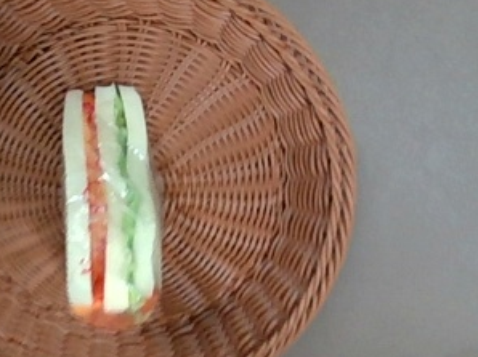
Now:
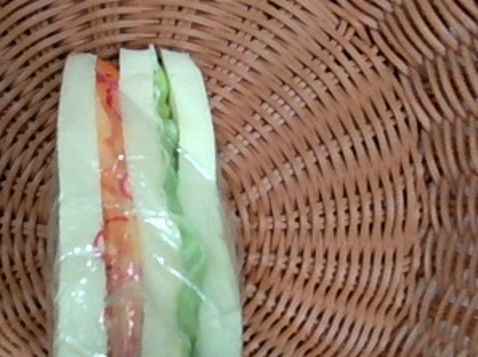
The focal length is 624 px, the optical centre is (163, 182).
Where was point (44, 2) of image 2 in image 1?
[51, 60]
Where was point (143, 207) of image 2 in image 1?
[107, 175]
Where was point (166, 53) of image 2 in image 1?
[121, 87]
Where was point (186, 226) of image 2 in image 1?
[129, 183]
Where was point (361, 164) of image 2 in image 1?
[241, 141]
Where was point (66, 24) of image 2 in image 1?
[65, 72]
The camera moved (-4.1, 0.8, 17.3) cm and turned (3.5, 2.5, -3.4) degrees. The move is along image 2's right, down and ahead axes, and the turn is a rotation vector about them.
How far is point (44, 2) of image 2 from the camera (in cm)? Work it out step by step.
Match in image 1: (51, 60)
Lens distortion: small
Corrected for the turn = (51, 60) rotated by (-3.5, -2.5, 3.4) degrees = (30, 91)
Parallax in y = 91 - 2 = 89 px
Pixels from centre = 91 - 182 = -91 px
Depth = (focal length * move down - pixels from centre * move ahead) / parallax = (624 * 0.8 - (-91) * 17.3) / 89 = (499.2 - (-1574.3)) / 89 = 2073.5 / 89 = 23.3 cm
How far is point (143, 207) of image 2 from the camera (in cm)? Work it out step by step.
Match in image 1: (107, 175)
Lens distortion: small
Corrected for the turn = (107, 175) rotated by (-3.5, -2.5, 3.4) degrees = (79, 209)
Parallax in x = 79 - 143 = -64 px
Pixels from centre = 79 - 163 = -84 px
Depth = (focal length * move right - pixels from centre * move ahead) / parallax = (624 * (-4.1) - (-84) * 17.3) / (-64) = (-2558.4 - (-1453.2)) / (-64) = -1105.2 / (-64) = 17.3 cm
